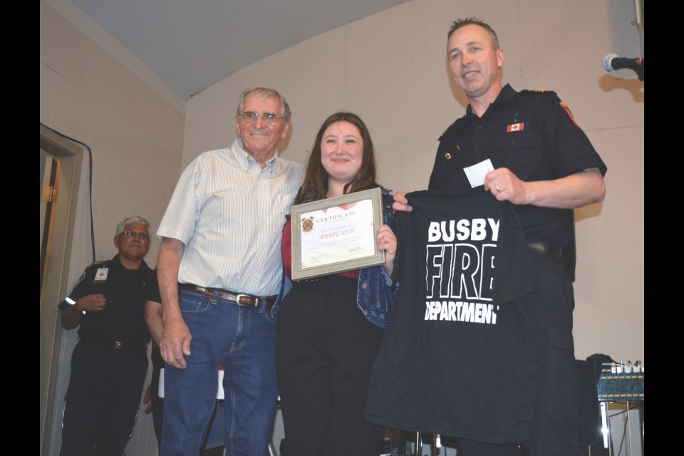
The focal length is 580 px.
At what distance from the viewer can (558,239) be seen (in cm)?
174

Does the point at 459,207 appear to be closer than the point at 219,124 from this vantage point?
Yes

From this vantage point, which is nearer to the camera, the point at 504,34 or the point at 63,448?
the point at 63,448

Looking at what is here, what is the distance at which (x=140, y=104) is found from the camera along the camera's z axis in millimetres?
5012

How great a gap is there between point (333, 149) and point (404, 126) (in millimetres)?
3038

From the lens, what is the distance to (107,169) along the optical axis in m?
4.54

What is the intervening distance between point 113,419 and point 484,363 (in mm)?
2935

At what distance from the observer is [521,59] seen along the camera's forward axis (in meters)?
4.84

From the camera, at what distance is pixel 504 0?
5.01 m

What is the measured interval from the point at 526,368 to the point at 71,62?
154 inches

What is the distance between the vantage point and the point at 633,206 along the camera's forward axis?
438cm

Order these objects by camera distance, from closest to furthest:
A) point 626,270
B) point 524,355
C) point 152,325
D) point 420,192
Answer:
point 524,355
point 420,192
point 152,325
point 626,270

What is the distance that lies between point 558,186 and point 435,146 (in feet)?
10.9

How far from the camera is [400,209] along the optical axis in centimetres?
194

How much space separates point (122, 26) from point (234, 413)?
366 centimetres

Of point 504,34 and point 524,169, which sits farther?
point 504,34

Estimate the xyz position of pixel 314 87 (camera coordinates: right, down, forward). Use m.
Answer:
(-0.26, -1.31, 5.40)

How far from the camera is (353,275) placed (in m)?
1.93

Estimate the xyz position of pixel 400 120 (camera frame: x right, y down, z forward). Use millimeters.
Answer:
(517, -943, 5070)

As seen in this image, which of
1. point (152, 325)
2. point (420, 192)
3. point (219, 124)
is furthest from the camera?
point (219, 124)

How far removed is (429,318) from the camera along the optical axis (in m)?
1.78

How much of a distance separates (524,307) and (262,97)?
132cm

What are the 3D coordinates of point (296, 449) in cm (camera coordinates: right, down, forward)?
(-14, 68, 176)
